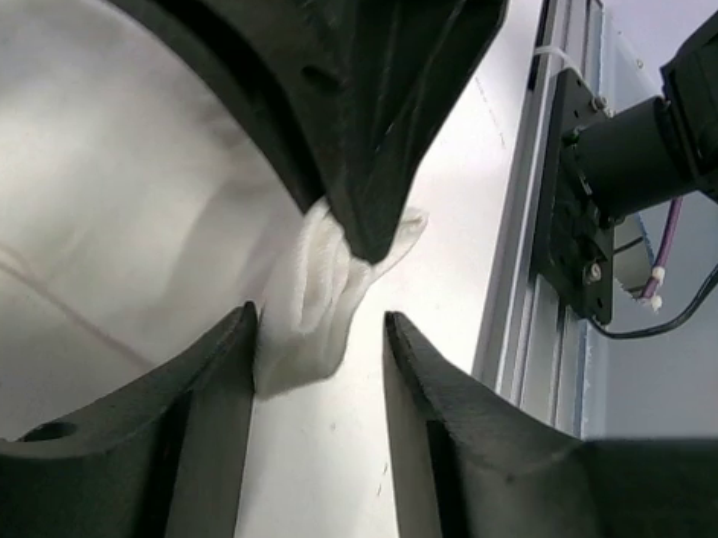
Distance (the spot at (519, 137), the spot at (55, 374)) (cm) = 31.3
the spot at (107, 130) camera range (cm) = 17.4
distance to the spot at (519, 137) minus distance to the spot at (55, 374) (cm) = 23.4
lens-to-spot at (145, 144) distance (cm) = 18.2
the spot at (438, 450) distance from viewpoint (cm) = 6.8
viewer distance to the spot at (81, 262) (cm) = 15.8
